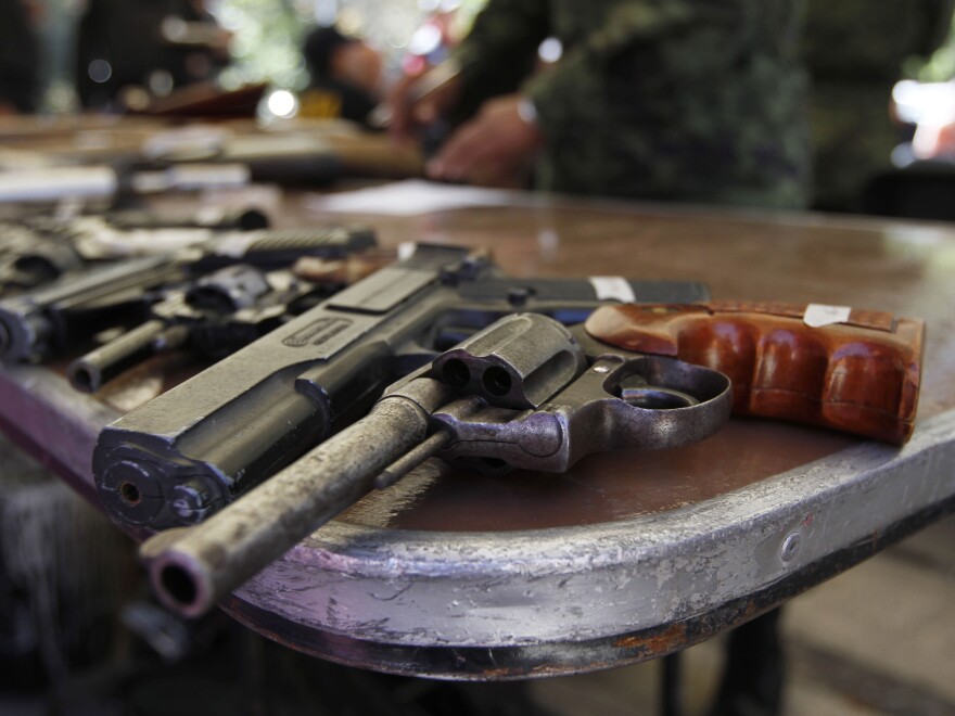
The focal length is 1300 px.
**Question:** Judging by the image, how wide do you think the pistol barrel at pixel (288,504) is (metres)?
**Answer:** 0.016 metres

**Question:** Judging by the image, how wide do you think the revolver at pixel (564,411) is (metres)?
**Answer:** 0.043 metres

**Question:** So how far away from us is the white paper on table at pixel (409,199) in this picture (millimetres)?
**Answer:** 1061 millimetres

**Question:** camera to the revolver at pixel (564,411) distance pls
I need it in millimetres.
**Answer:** 348 millimetres

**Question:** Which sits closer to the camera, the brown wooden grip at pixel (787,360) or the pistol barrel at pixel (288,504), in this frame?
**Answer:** The pistol barrel

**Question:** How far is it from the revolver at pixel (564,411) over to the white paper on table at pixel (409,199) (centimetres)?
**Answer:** 73.1 centimetres

